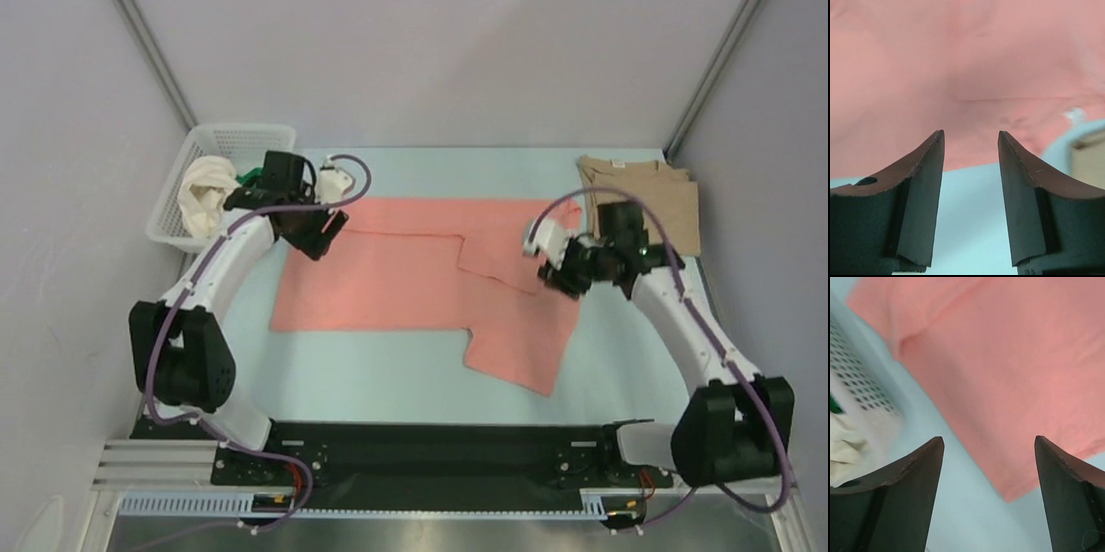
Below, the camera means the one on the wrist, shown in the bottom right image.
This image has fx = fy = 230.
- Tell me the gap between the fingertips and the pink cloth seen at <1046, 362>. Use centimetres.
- 15.6 centimetres
